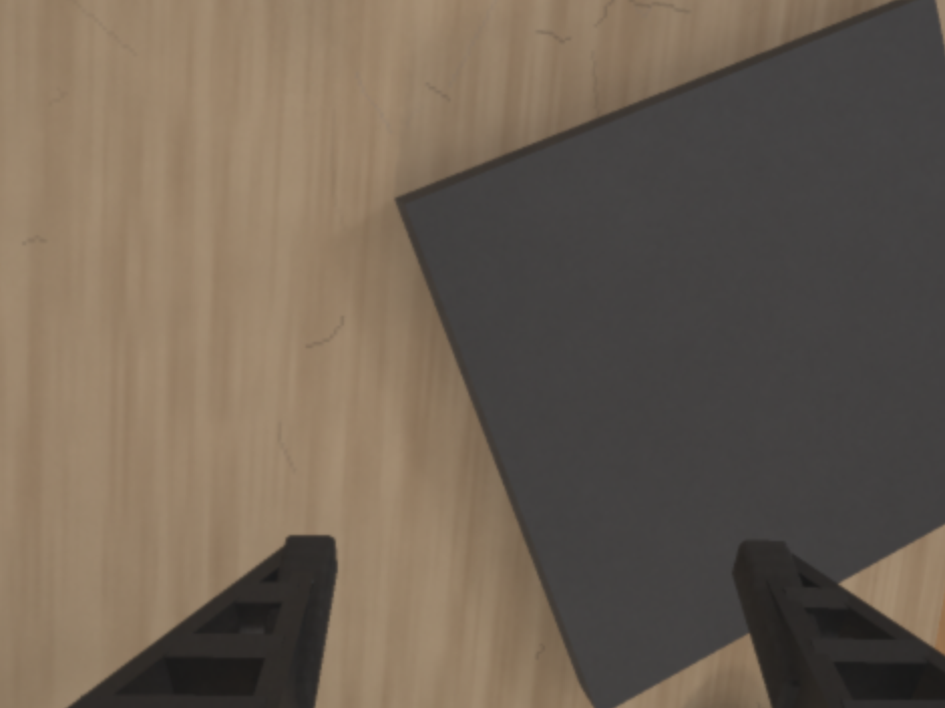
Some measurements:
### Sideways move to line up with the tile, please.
Right: 34 mm

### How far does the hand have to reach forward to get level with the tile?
40 mm

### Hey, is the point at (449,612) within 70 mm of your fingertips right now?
Yes

